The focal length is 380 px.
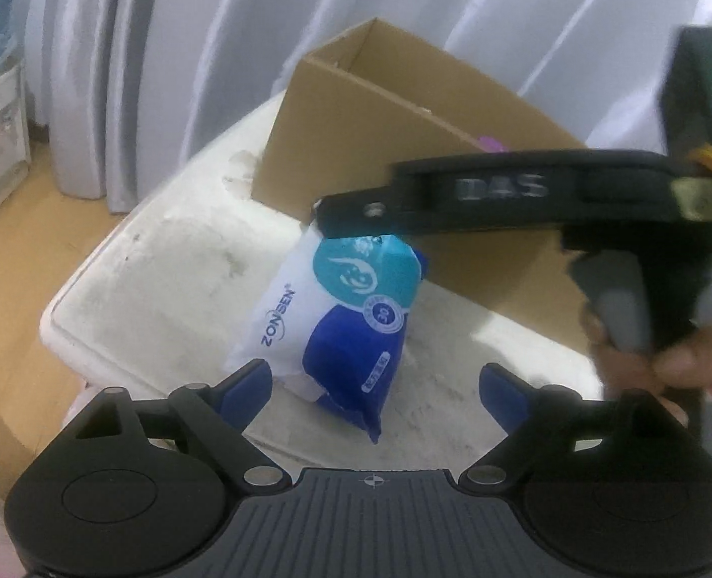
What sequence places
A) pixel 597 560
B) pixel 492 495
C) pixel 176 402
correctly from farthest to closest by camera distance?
pixel 176 402
pixel 492 495
pixel 597 560

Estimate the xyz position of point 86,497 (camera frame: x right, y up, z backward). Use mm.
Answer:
(-47, -36, -46)

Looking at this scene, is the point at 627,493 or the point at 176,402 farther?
the point at 176,402

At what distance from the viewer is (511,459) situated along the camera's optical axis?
0.06 meters

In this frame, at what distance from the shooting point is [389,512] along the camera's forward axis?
0.169 ft

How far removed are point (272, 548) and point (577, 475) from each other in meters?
0.05

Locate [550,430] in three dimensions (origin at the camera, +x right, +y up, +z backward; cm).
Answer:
(4.4, -3.3, -7.4)

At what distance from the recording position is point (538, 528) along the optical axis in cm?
4.3

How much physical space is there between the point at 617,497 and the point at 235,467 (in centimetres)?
6.8

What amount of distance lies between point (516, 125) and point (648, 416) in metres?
0.40

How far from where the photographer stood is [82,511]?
43mm

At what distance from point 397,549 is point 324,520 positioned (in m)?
0.01

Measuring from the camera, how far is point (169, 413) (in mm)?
88

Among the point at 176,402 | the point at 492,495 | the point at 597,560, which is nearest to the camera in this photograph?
the point at 597,560

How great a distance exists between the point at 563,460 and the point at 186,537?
6.7 cm

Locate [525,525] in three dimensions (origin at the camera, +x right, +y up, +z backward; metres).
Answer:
(0.025, -0.036, -0.045)

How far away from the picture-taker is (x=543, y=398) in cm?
9.2

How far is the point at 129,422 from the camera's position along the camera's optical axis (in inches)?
2.82

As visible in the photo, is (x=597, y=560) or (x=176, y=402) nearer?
(x=597, y=560)

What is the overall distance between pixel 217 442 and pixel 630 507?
0.261ft

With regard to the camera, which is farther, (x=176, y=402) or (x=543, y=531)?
(x=176, y=402)

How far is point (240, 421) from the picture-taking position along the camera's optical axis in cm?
11.6

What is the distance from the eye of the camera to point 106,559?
36 millimetres
